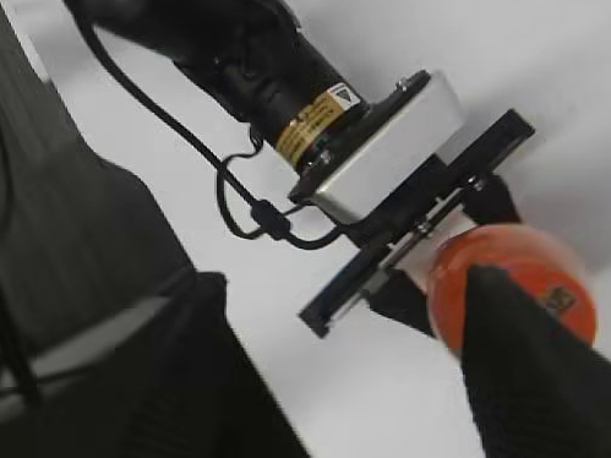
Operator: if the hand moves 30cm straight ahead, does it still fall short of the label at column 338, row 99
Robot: no
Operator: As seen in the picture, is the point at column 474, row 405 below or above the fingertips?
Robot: below
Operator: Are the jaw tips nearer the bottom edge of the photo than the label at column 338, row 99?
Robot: yes
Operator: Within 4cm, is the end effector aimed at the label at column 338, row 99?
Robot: yes
